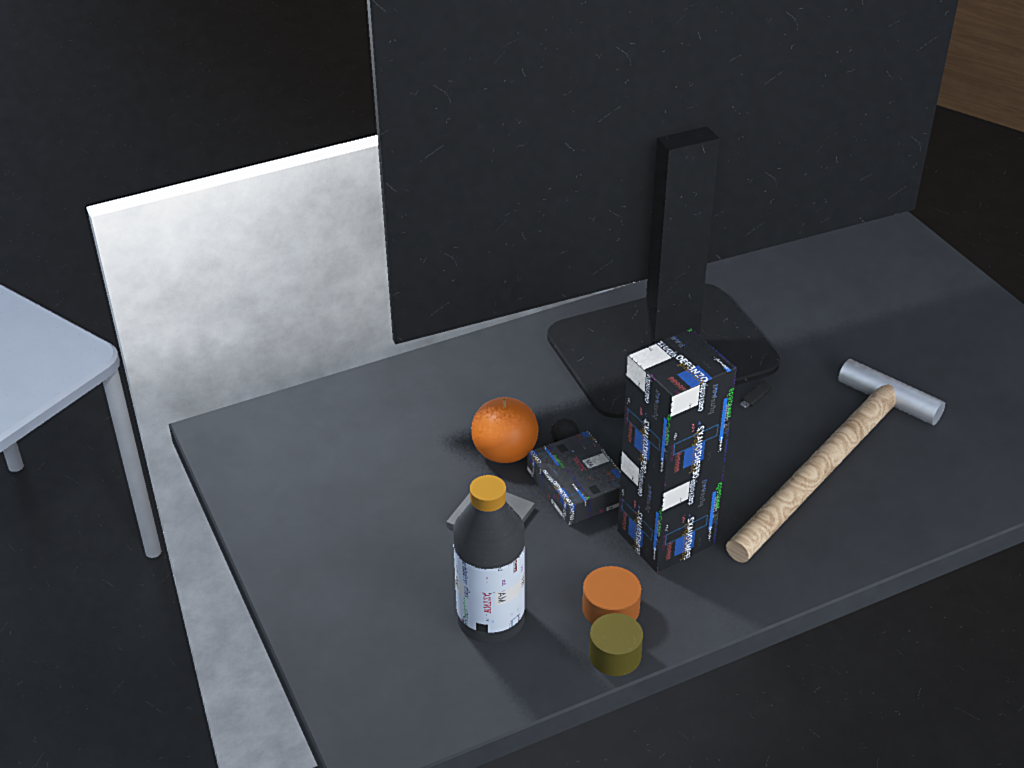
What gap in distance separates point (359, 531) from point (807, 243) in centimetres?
69.3

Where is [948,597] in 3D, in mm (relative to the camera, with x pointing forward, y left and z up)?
(2519, -761, -372)

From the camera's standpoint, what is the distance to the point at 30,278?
324.4 cm

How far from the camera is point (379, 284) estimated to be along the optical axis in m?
1.743

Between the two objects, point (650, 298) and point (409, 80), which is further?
point (650, 298)

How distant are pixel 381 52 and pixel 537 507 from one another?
463mm

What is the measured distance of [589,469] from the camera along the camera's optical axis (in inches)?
55.70

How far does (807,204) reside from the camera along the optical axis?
5.048 feet

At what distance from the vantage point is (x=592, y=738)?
230.0cm

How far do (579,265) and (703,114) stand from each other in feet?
0.635

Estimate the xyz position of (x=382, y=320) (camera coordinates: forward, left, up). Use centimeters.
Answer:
(177.9, 16.0, 7.8)

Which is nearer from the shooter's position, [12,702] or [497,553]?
[497,553]

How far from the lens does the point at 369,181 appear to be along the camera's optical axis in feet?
5.403

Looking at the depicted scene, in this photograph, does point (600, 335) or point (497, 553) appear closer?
point (497, 553)

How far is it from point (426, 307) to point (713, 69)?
0.359 m

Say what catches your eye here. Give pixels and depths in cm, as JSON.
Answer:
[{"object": "ball", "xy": [563, 429], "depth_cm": 145.9}]

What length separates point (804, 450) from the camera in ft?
4.829

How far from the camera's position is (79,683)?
7.835 feet
